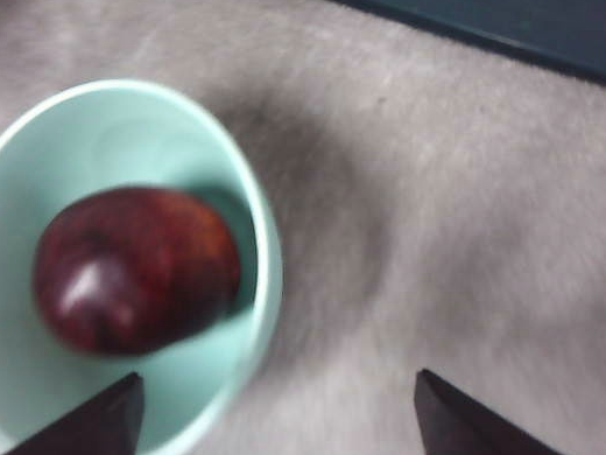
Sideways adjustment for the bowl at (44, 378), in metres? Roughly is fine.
0.08 metres left
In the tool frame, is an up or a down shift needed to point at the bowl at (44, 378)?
down
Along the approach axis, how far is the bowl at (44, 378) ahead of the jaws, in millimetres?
51 millimetres
